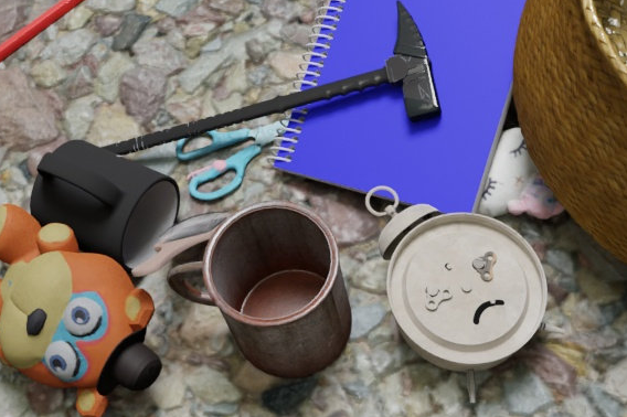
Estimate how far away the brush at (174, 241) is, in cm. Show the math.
Opposite edges: (130, 273), (228, 212)
Real size across the line of sight ≈ 8.3 cm
Size in the image = sqrt((228 - 130)^2 + (273 - 212)^2) = 115 px
Focal length ≈ 1010 px
Depth = focal length * real size / size in the image = 1010 * 8.3 / 115 = 72.9 cm
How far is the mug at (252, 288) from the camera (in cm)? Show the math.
Opposite edges: (218, 227), (344, 348)
Real size across the line of sight ≈ 12.1 cm
Size in the image = sqrt((344 - 218)^2 + (348 - 227)^2) = 175 px
Depth = focal length * real size / size in the image = 1010 * 12.1 / 175 = 69.8 cm
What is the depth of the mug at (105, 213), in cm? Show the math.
Opposite edges: (39, 163), (174, 222)
Real size across the line of sight ≈ 11.2 cm
Size in the image = sqrt((174 - 39)^2 + (222 - 163)^2) = 147 px
Depth = focal length * real size / size in the image = 1010 * 11.2 / 147 = 77.0 cm
